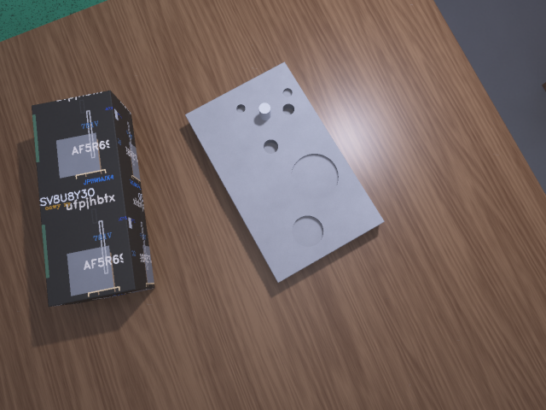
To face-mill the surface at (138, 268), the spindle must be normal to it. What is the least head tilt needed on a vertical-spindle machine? 90°.
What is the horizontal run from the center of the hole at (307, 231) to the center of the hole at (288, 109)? 6 in.
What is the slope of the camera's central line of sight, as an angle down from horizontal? 79°.
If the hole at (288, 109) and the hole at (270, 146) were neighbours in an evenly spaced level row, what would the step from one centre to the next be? 2 in.
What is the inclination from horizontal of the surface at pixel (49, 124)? 0°.
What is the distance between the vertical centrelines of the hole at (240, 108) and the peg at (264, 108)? 1 in.
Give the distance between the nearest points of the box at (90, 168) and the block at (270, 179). 3 in.
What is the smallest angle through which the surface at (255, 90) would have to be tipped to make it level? 0°.
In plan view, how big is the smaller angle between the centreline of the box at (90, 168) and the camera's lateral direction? 79°.
